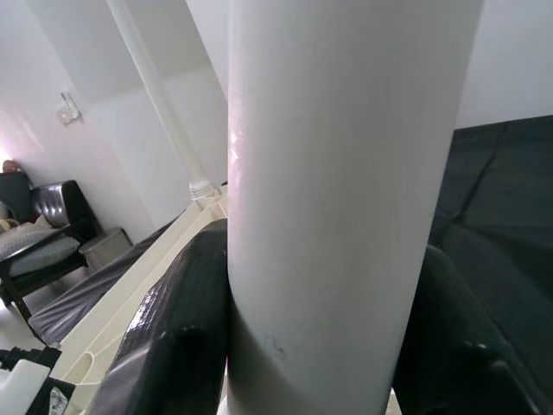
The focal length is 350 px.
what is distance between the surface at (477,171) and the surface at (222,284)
50.7 centimeters.

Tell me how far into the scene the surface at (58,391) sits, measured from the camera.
16.2 centimeters.

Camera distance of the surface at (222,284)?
6.4 centimeters.

